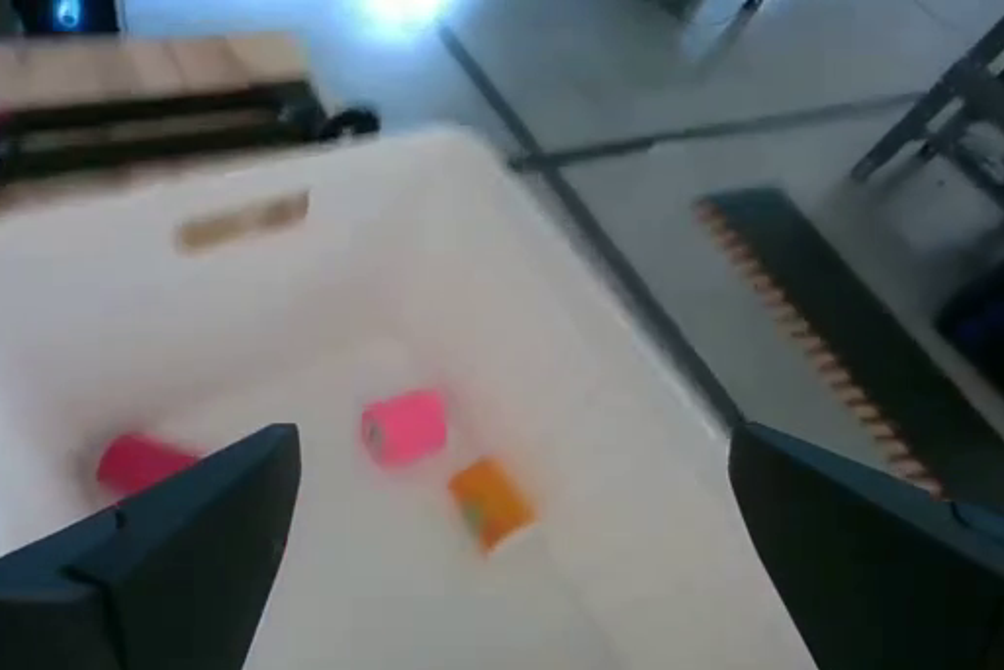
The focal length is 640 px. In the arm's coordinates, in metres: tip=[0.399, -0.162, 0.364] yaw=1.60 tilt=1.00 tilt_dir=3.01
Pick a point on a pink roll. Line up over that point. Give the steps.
Pink roll: at (404, 426)
Where the gripper would land: below the picture
Gap right in the picture ≈ 0.011 m
Gap up in the picture ≈ 0.184 m
Picture right, in the arm's axes = (cos(yaw), sin(yaw)) = (cos(1.60), sin(1.60)) = (-0.029, 1.000)
Picture up, in the arm's axes = (-sin(yaw), cos(yaw)) = (-1.000, -0.029)
Move = gap right · picture right + gap up · picture up = 0.011 · (-0.029, 1.000) + 0.184 · (-1.000, -0.029) = (-0.184, 0.006) m
Goal = tip + move = (0.399, -0.162) + (-0.184, 0.006) = (0.215, -0.156) m
Length of the move = √((-0.184)² + 0.006²) = 0.184 m
Lined up to begin with (within 0.02 m)? 0.184 ≥ 0.02, so no
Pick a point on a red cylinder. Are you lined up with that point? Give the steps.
Red cylinder: at (143, 465)
Where the gripper would land: below the picture
Gap right in the picture ≈ -0.159 m
Gap up in the picture ≈ 0.136 m
Picture right, in the arm's axes = (cos(yaw), sin(yaw)) = (cos(1.60), sin(1.60)) = (-0.029, 1.000)
Picture up, in the arm's axes = (-sin(yaw), cos(yaw)) = (-1.000, -0.029)
Move = gap right · picture right + gap up · picture up = -0.159 · (-0.029, 1.000) + 0.136 · (-1.000, -0.029) = (-0.131, -0.163) m
Goal = tip + move = (0.399, -0.162) + (-0.131, -0.163) = (0.268, -0.325) m
Length of the move = √((-0.131)² + (-0.163)²) = 0.209 m
Lined up (within 0.02 m)? 0.209 ≥ 0.02, so no
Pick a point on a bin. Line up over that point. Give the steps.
Bin: at (26, 255)
Where the gripper would land: below the picture
Gap right in the picture ≈ -0.190 m
Gap up in the picture ≈ 0.163 m
Picture right, in the arm's axes = (cos(yaw), sin(yaw)) = (cos(1.60), sin(1.60)) = (-0.029, 1.000)
Picture up, in the arm's axes = (-sin(yaw), cos(yaw)) = (-1.000, -0.029)
Move = gap right · picture right + gap up · picture up = -0.190 · (-0.029, 1.000) + 0.163 · (-1.000, -0.029) = (-0.157, -0.195) m
Goal = tip + move = (0.399, -0.162) + (-0.157, -0.195) = (0.242, -0.357) m
Length of the move = √((-0.157)² + (-0.195)²) = 0.250 m
Lined up to begin with (within 0.02 m)? 0.250 ≥ 0.02, so no
